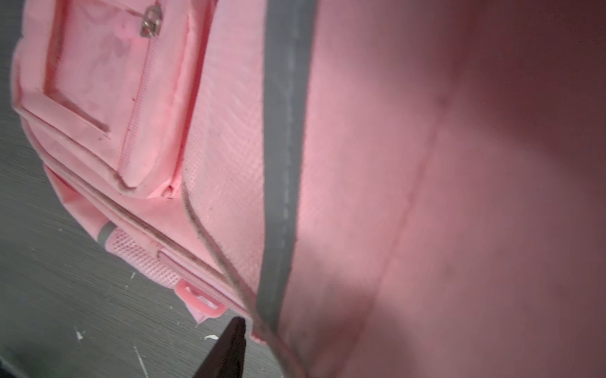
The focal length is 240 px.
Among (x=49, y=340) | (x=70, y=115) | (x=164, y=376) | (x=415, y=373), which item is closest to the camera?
(x=415, y=373)

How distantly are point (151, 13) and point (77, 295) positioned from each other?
345 millimetres

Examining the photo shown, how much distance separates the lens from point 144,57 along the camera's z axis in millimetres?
125

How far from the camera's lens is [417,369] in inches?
3.00

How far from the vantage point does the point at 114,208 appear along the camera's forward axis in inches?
5.72

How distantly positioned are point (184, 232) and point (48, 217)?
0.320 m

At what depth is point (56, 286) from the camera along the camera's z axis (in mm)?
305

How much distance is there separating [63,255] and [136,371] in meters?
0.170

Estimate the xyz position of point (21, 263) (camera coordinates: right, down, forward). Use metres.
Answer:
(-0.407, 0.101, 0.329)

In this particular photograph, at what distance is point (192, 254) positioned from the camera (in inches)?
5.15

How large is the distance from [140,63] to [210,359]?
138mm

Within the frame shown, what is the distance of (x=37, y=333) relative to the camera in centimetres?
32.2

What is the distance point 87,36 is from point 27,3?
0.261 feet

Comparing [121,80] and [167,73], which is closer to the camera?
[167,73]

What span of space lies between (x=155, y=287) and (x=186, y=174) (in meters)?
0.188

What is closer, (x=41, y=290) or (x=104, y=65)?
(x=104, y=65)

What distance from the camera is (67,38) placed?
0.158 m

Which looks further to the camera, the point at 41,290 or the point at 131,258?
the point at 41,290

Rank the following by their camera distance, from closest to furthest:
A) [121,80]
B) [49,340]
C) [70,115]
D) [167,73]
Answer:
[167,73] < [121,80] < [70,115] < [49,340]

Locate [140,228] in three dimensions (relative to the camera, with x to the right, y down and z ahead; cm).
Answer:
(-9.8, 2.2, 14.0)

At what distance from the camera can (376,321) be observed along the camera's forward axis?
0.084 meters

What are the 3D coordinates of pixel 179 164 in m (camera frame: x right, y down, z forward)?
(-0.069, -0.013, 0.131)

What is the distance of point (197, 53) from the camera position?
4.35 inches
